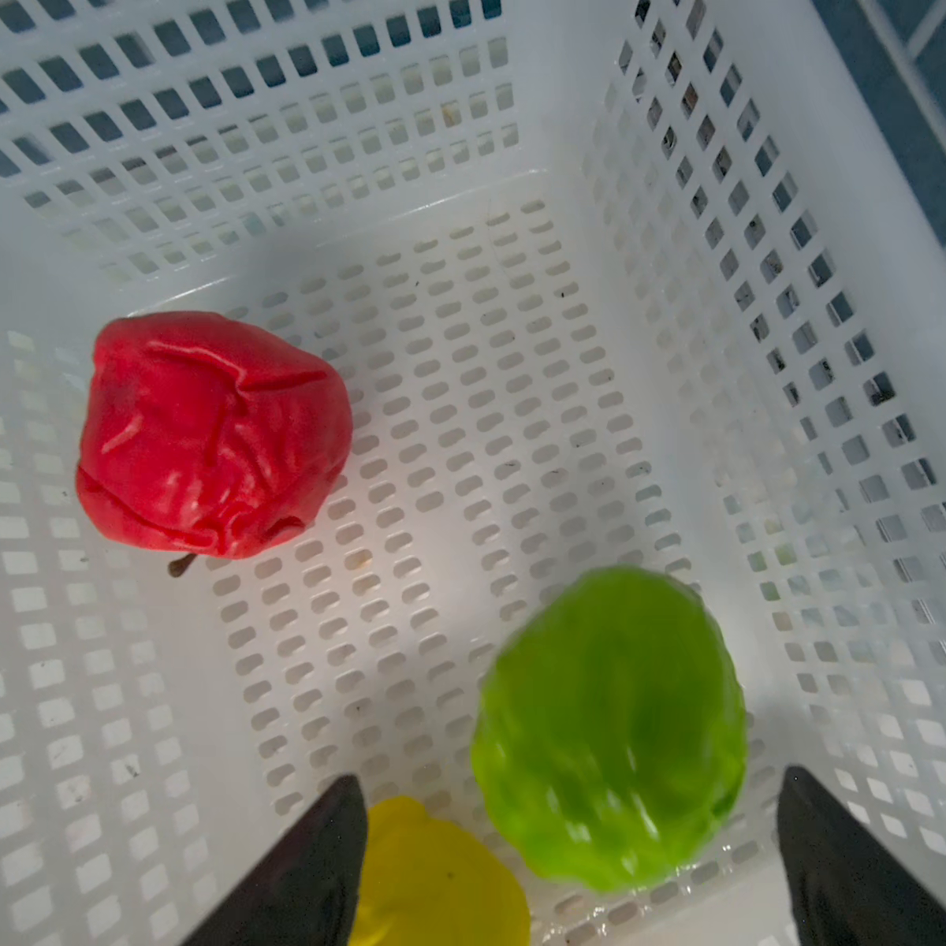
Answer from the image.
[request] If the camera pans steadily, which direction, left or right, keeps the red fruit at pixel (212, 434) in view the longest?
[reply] Left
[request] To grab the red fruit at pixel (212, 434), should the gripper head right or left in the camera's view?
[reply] Left
